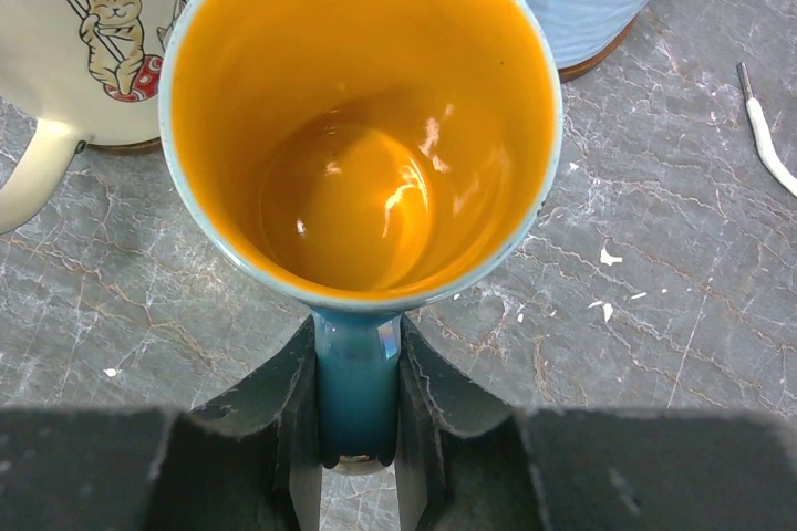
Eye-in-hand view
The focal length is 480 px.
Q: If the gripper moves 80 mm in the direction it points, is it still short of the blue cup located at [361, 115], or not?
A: No.
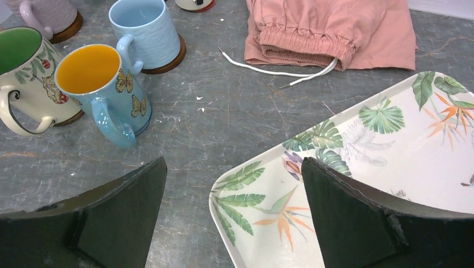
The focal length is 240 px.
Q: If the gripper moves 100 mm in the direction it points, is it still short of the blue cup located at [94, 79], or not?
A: Yes.
